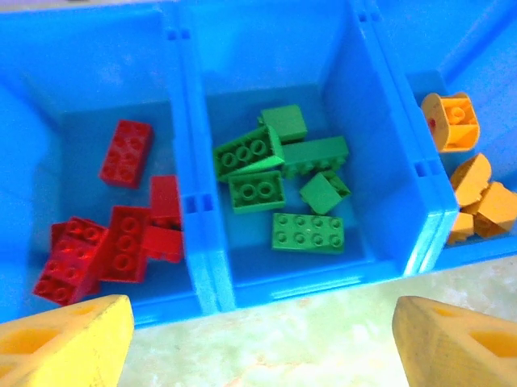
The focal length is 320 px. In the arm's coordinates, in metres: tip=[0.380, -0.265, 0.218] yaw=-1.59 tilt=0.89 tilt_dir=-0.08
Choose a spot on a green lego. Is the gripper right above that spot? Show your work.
Green lego: at (255, 152)
Going straight down, the gripper lands at: (246, 308)
Error right in the picture ~ 0.004 m
Error up in the picture ~ 0.132 m
Picture right, in the arm's axes = (cos(yaw), sin(yaw)) = (cos(-1.59), sin(-1.59)) = (-0.019, -1.000)
Picture up, in the arm's axes = (-sin(yaw), cos(yaw)) = (1.000, -0.019)
Move = error right * picture right + error up * picture up = 0.004 * (-0.019, -1.000) + 0.132 * (1.000, -0.019) = (0.132, -0.007) m
New position = tip + move = (0.380, -0.265) + (0.132, -0.007) = (0.512, -0.272) m
Length of the move = sqrt(0.132**2 + (-0.007)**2) = 0.132 m
Lined up (within 0.02 m)? 0.132 >= 0.02, so no
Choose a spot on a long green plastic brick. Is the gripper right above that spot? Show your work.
Long green plastic brick: at (255, 193)
Going straight down, the gripper lands at: (246, 308)
Error right in the picture ~ 0.006 m
Error up in the picture ~ 0.100 m
Picture right, in the arm's axes = (cos(yaw), sin(yaw)) = (cos(-1.59), sin(-1.59)) = (-0.019, -1.000)
Picture up, in the arm's axes = (-sin(yaw), cos(yaw)) = (1.000, -0.019)
Move = error right * picture right + error up * picture up = 0.006 * (-0.019, -1.000) + 0.100 * (1.000, -0.019) = (0.100, -0.008) m
New position = tip + move = (0.380, -0.265) + (0.100, -0.008) = (0.480, -0.273) m
Length of the move = sqrt(0.100**2 + (-0.008)**2) = 0.100 m
Lined up (within 0.02 m)? 0.100 >= 0.02, so no
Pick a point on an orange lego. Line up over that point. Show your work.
Orange lego: at (451, 118)
Going straight down, the gripper lands at: (246, 308)
Error right in the picture ~ 0.198 m
Error up in the picture ~ 0.180 m
Picture right, in the arm's axes = (cos(yaw), sin(yaw)) = (cos(-1.59), sin(-1.59)) = (-0.019, -1.000)
Picture up, in the arm's axes = (-sin(yaw), cos(yaw)) = (1.000, -0.019)
Move = error right * picture right + error up * picture up = 0.198 * (-0.019, -1.000) + 0.180 * (1.000, -0.019) = (0.176, -0.201) m
New position = tip + move = (0.380, -0.265) + (0.176, -0.201) = (0.556, -0.466) m
Length of the move = sqrt(0.176**2 + (-0.201)**2) = 0.267 m
Lined up before moving (within 0.02 m)? 0.267 >= 0.02, so no
